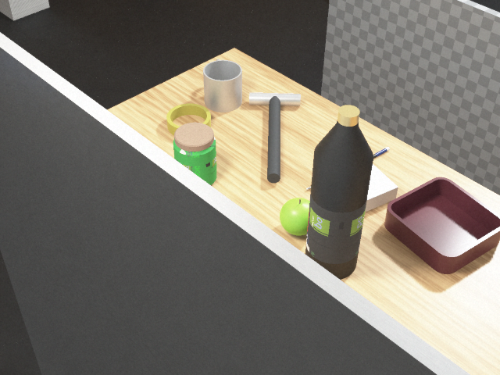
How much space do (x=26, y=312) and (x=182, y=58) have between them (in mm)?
1852

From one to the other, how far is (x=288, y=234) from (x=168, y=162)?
19.86 inches

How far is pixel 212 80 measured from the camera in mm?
1472

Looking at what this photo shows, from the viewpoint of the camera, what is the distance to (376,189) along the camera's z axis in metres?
1.294

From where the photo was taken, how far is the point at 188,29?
11.282 feet

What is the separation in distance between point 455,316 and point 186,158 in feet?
1.751

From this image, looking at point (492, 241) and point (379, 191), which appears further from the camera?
point (379, 191)

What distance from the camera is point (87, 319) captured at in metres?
1.280

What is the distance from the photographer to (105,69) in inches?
124.57

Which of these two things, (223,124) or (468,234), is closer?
(468,234)

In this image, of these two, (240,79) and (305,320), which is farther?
(240,79)

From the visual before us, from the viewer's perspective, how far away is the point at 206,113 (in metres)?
1.477

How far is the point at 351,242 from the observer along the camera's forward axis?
3.677 feet

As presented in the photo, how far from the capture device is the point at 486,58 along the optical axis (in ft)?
5.382

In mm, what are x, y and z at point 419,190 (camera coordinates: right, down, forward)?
(305, 5, 1280)

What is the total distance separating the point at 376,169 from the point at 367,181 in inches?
11.48

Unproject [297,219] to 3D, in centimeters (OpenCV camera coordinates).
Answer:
(8.0, 5.5, 120.7)
